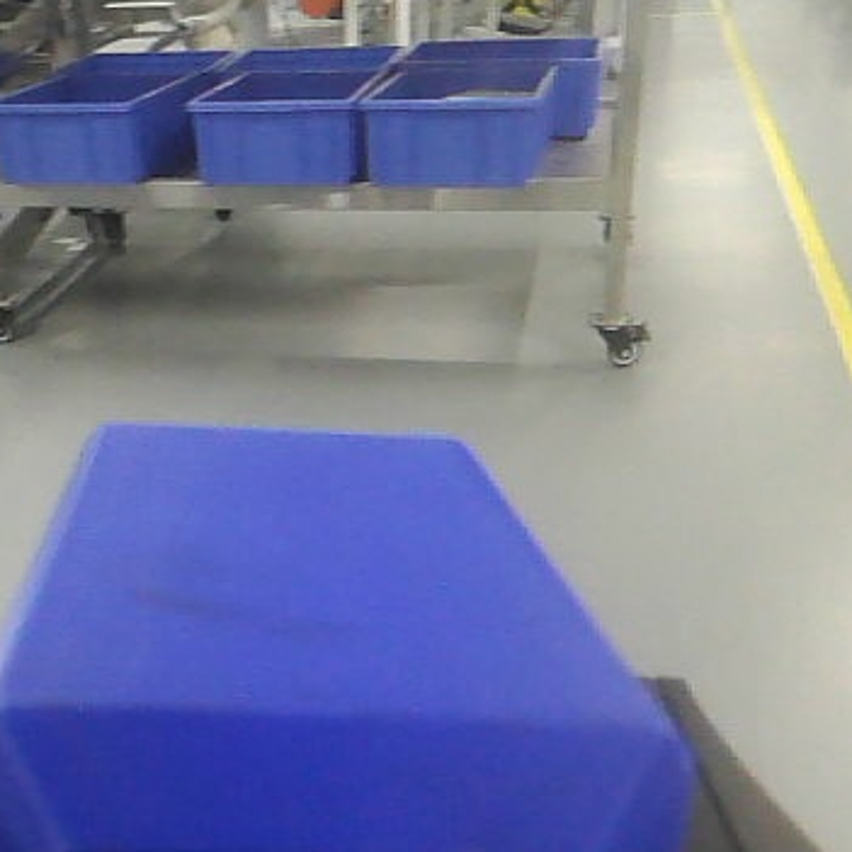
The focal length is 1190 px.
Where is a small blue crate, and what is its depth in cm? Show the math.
Position in the image: (445, 125)
Edge pixels: (367, 125), (544, 125)
Size in the image = 544 - 367 = 177 px
True size: about 33.6 cm
Depth = focal length * true size / size in the image = 1190 * 33.6 / 177 = 225.9 cm
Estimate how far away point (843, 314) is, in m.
2.659
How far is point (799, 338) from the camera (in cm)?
256.8
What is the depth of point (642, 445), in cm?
222.4
